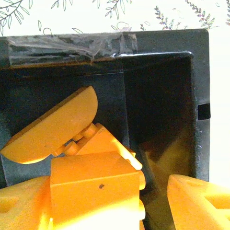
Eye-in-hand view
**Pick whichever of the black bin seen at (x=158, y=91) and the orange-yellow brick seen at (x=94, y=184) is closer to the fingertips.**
orange-yellow brick

